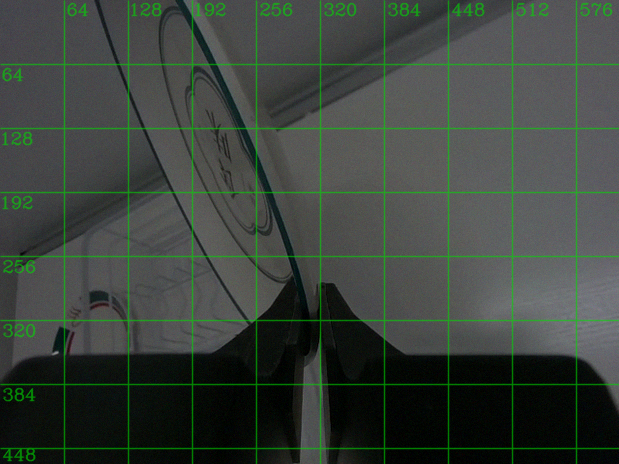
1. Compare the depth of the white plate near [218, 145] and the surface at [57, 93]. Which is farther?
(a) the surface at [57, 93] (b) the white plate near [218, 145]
a
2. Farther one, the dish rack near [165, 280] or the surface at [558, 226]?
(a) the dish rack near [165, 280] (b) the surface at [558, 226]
a
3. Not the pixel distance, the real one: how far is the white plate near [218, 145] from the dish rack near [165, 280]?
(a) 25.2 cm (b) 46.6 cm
b
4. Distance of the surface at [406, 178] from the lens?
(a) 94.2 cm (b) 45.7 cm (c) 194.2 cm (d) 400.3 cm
b
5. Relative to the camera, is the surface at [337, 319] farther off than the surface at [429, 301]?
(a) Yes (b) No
b
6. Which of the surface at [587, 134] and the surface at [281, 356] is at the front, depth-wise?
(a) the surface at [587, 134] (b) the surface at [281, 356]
b
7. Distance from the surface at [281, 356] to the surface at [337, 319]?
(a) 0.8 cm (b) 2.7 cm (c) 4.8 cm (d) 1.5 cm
b
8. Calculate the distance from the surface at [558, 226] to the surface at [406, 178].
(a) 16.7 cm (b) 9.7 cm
a
